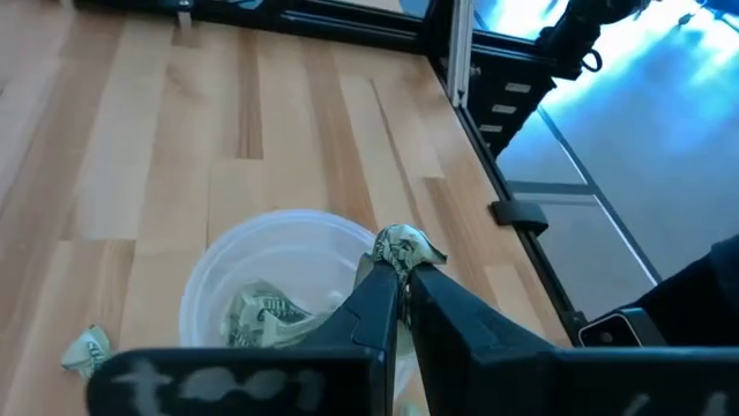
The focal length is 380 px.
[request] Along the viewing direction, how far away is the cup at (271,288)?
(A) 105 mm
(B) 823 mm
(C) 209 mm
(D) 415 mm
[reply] C
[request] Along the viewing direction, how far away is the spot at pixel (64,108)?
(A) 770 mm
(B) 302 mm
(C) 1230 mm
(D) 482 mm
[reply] B
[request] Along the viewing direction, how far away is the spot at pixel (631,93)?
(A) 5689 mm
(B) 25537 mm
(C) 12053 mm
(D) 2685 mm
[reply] D
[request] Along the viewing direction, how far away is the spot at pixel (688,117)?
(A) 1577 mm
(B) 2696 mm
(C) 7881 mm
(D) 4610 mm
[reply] B
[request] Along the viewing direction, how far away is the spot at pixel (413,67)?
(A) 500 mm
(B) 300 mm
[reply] A
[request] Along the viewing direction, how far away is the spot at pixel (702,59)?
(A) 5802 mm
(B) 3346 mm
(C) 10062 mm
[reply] B
